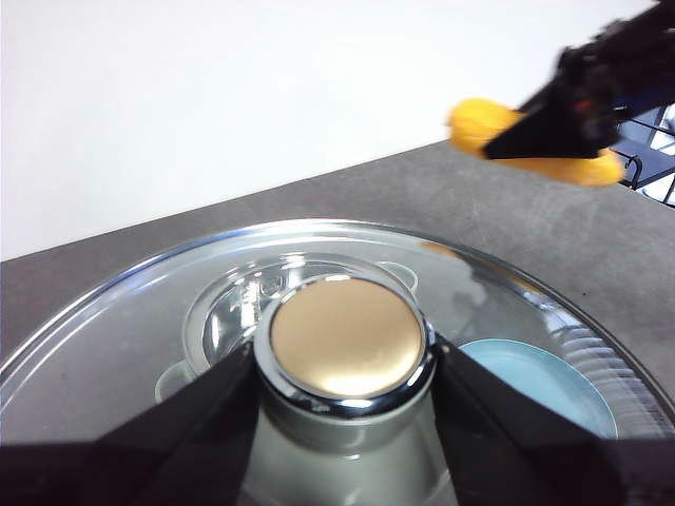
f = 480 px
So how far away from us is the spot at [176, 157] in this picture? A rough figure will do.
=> 33in
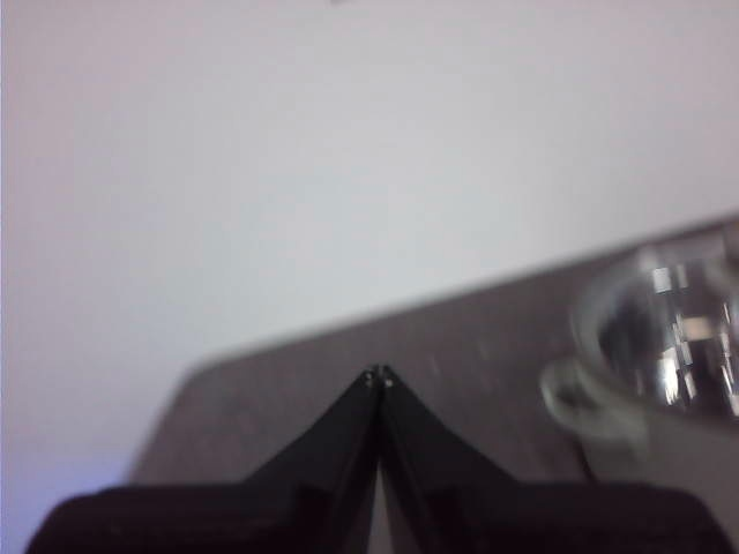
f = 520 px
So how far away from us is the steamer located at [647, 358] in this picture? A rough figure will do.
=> 16in
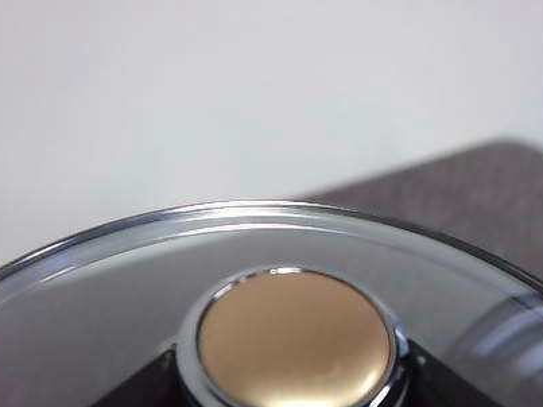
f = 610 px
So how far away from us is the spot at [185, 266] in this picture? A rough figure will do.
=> 8in
